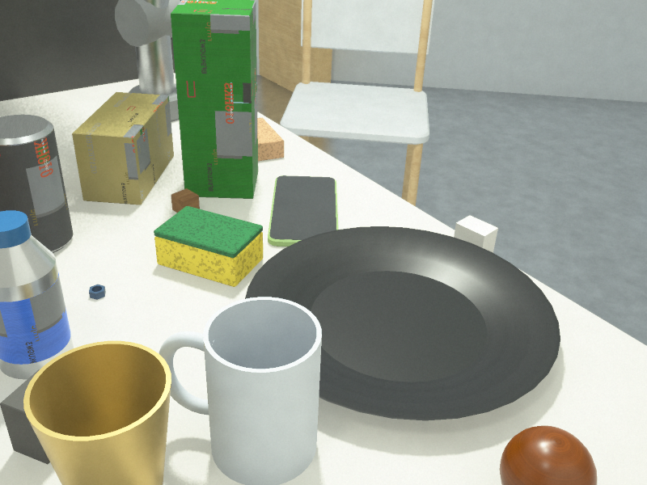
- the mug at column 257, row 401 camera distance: 390 millimetres
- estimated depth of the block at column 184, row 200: 710 millimetres
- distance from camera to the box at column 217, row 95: 697 millimetres
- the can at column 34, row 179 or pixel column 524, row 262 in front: the can at column 34, row 179
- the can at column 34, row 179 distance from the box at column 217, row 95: 201 millimetres
